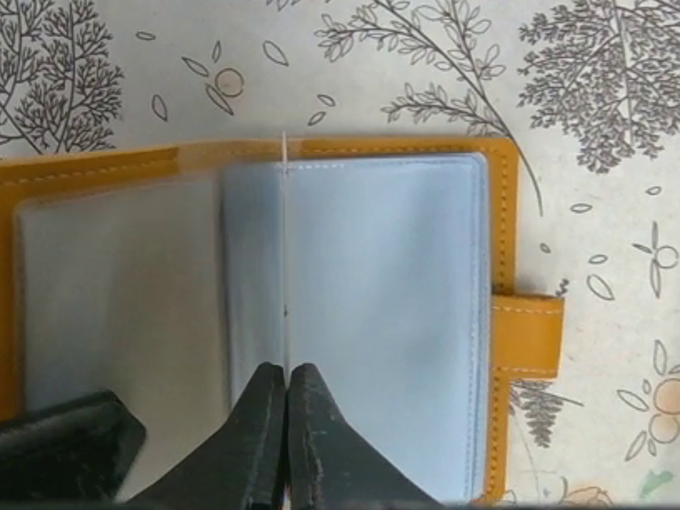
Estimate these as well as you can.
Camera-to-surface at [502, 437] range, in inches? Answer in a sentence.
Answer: The surface at [502, 437] appears at a camera distance of 8.2 inches.
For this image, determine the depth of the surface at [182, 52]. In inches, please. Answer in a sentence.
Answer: In camera coordinates, the surface at [182, 52] has a depth of 7.4 inches.
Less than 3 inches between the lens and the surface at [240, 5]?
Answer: no
